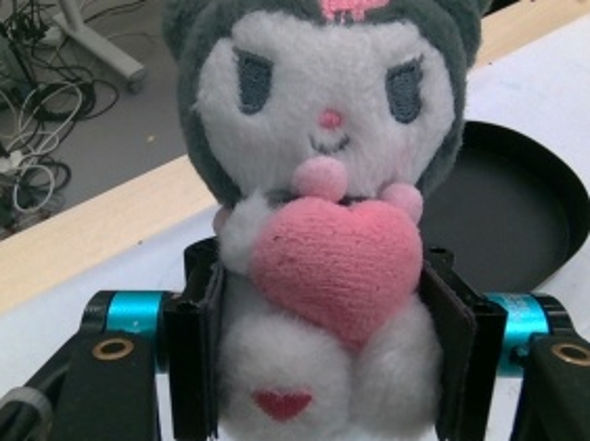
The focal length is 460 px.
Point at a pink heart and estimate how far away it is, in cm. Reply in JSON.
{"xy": [339, 256], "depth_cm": 6.8}
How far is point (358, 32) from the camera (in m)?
0.067
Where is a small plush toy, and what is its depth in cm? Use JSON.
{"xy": [323, 80], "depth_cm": 6.7}
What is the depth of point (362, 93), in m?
0.067
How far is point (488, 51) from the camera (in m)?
0.507
